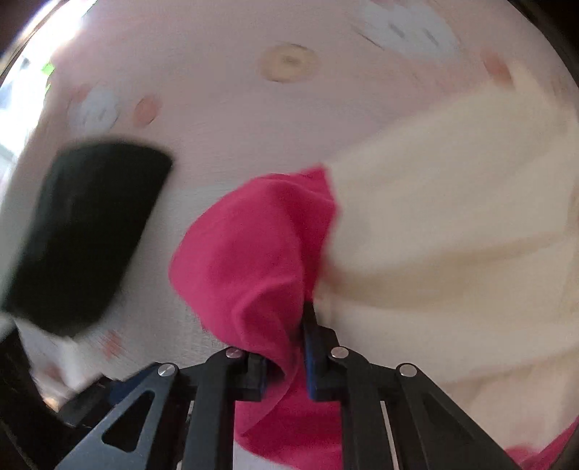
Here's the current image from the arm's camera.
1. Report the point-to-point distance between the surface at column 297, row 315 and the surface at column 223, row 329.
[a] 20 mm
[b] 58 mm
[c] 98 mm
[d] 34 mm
[d] 34 mm
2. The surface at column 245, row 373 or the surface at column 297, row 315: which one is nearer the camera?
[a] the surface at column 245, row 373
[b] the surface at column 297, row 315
[a] the surface at column 245, row 373
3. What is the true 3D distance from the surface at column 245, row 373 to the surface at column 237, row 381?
7 mm.
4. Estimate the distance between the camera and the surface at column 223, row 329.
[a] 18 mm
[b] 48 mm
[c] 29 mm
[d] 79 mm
[d] 79 mm
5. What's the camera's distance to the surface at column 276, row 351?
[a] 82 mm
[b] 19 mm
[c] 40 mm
[a] 82 mm
